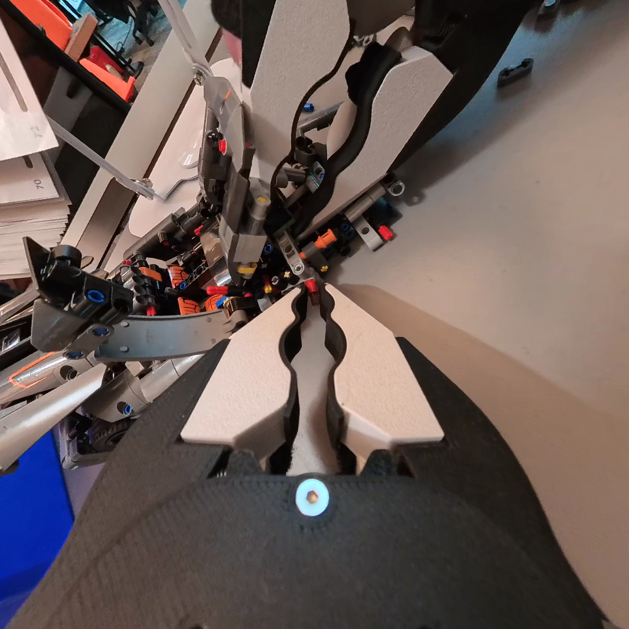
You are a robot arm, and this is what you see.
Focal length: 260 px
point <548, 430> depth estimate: 103 millimetres
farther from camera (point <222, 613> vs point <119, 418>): Point <119, 418>
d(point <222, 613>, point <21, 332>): 195 millimetres
